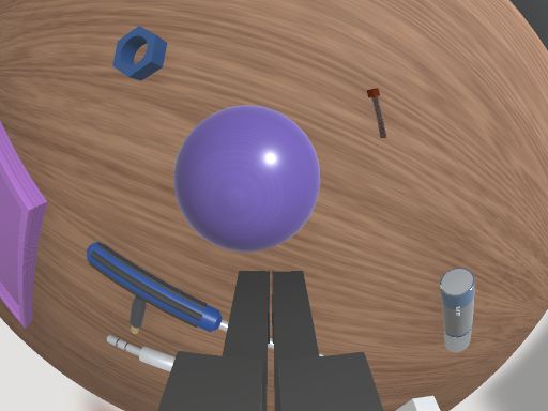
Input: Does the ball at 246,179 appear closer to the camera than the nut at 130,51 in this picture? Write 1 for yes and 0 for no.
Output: 1
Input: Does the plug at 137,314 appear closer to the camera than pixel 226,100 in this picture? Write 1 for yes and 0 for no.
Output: 0
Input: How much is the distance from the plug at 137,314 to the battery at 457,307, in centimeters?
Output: ~17.6 cm
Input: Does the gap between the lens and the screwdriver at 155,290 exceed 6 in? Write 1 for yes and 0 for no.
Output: 0
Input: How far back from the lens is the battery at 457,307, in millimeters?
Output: ~90 mm
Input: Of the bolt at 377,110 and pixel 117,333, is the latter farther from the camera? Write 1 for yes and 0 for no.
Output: 1
